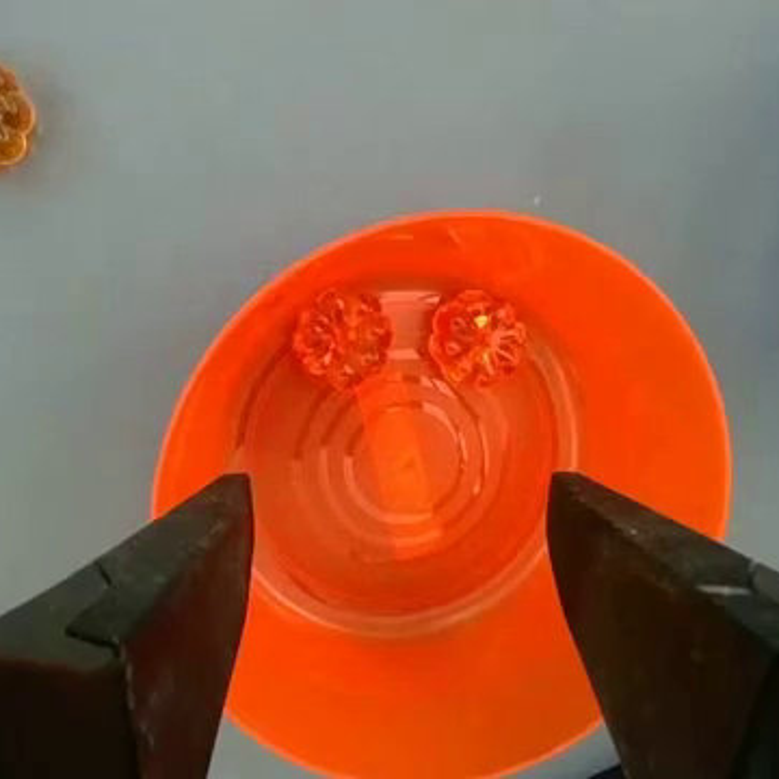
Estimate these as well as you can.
the orange bowl at pixel x=442, y=468 left or right of hand: right
